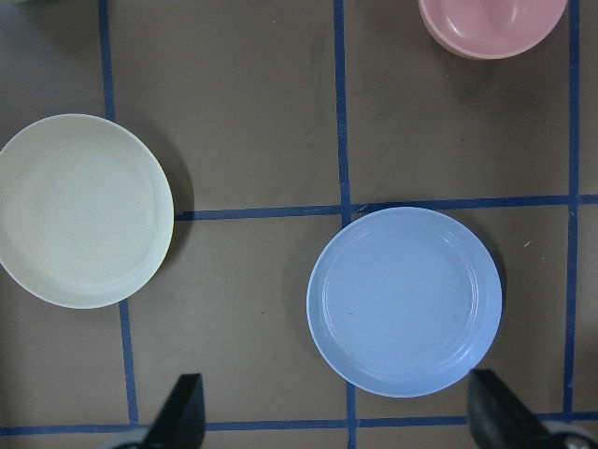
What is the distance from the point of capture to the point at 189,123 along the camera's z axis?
0.462 m

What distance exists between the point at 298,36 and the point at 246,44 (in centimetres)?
5.5

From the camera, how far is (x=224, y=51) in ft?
1.492

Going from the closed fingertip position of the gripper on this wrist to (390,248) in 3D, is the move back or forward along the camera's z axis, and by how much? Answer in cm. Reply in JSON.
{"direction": "forward", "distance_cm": 30.5}

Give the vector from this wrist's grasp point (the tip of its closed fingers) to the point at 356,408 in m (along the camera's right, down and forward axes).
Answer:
(0.050, 0.148, 0.326)

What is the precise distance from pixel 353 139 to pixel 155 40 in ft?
0.763

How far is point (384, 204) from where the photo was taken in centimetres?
46.5

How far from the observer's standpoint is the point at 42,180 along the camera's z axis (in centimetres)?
46.4

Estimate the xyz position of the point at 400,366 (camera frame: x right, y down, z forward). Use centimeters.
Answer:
(10.9, 15.5, 47.5)

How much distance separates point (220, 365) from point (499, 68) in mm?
435

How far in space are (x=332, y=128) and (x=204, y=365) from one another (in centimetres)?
29.6

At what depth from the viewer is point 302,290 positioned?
47.6 cm

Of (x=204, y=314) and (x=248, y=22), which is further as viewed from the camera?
(x=204, y=314)

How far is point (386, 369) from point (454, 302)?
104 millimetres

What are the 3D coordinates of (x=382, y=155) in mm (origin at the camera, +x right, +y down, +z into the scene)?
(86, -73, 460)

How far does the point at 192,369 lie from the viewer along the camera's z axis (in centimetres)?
48.7

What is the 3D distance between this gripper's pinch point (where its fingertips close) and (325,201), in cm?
31.7

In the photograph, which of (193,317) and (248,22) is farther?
(193,317)

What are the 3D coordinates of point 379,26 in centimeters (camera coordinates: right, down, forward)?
(8.1, -20.4, 44.8)

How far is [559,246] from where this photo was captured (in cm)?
46.2

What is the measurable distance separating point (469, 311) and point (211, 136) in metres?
0.334

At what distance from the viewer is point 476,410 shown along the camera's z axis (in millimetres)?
140

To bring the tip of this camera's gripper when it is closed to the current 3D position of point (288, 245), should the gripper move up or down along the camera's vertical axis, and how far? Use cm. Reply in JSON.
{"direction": "up", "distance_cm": 3.5}

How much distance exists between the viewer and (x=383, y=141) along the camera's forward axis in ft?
1.504
